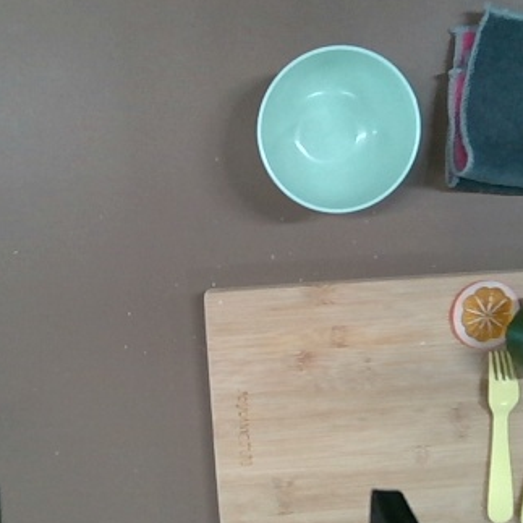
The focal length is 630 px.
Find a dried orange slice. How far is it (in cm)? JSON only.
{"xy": [484, 306], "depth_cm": 51.6}
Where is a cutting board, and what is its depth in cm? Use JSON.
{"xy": [348, 391], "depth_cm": 53.2}
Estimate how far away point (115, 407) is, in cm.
54.6
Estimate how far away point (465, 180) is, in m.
0.503
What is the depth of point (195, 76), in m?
0.499
